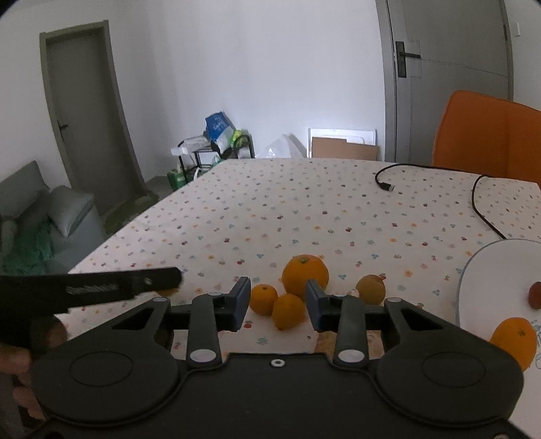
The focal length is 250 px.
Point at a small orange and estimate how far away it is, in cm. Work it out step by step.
Position in the image: (288, 311)
Opposite edges: (287, 330), (289, 293)
Span in the image = sqrt((289 - 287)^2 + (330 - 293)^2) = 37 px
Real span: about 2.9 cm
Depth = focal length * real span / span in the image = 250 * 2.9 / 37 = 19.6 cm
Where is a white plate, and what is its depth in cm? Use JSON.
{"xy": [490, 270], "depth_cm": 15.8}
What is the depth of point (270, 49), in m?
1.431
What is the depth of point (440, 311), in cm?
16.9
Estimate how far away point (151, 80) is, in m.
1.905
